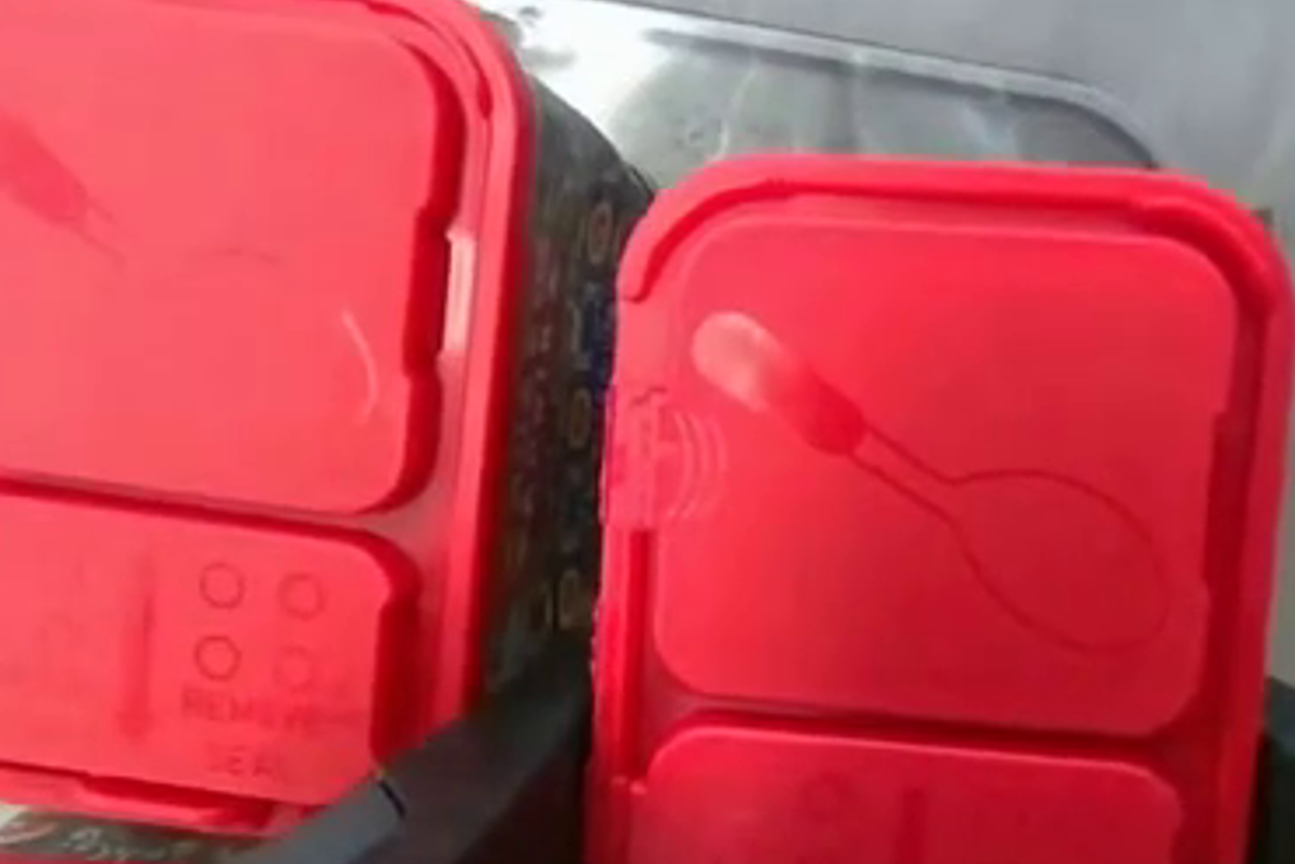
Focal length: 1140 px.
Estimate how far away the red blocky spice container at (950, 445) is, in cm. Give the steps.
Actual span ≈ 4.6 cm
Opposite edges: (604, 592), (1264, 636)
Apparent span = √((1264 - 604)² + (636 - 592)²) = 661 px
Depth = focal length × actual span / apparent span = 1140 × 4.6 / 661 = 7.9 cm
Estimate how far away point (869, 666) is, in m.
0.08
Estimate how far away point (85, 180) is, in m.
0.08
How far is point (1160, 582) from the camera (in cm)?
7.6
